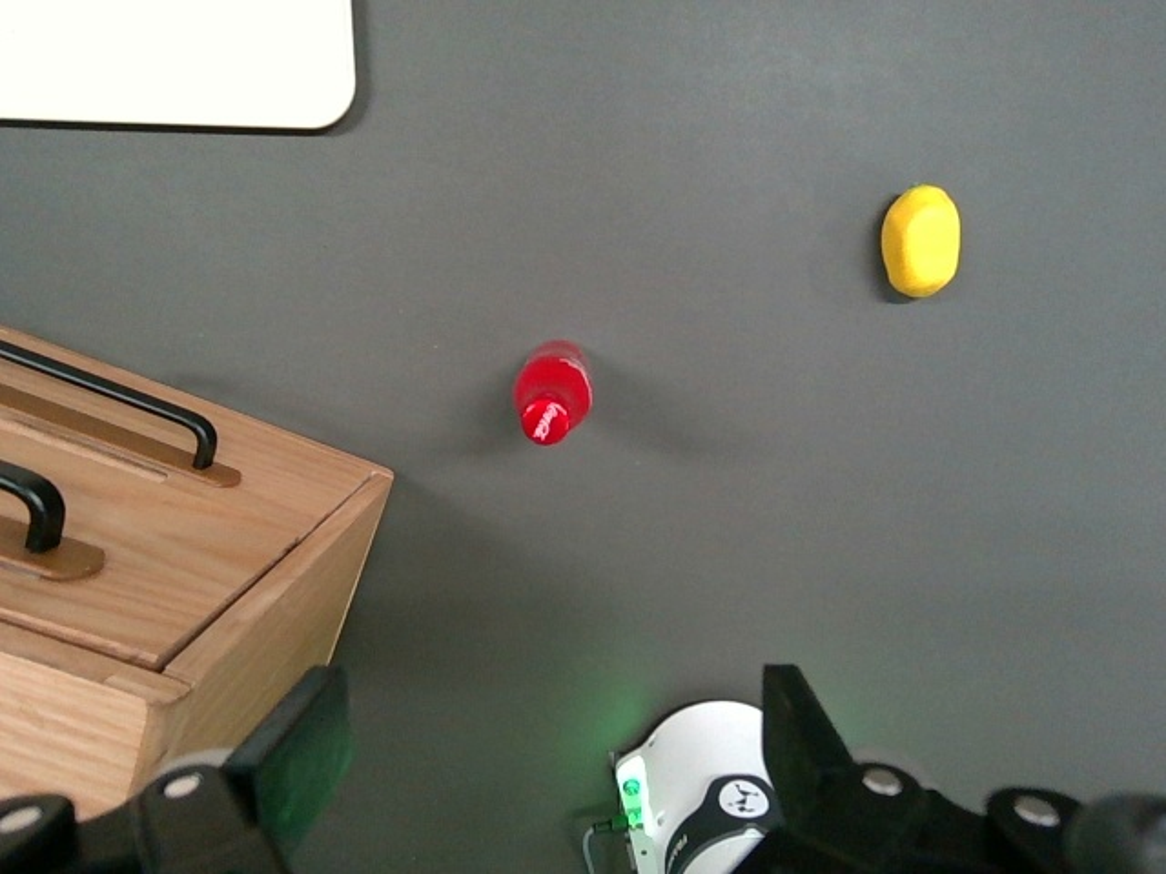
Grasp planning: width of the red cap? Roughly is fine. 0.03 m
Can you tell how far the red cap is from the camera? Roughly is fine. 0.39 m
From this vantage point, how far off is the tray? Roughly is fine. 0.50 m
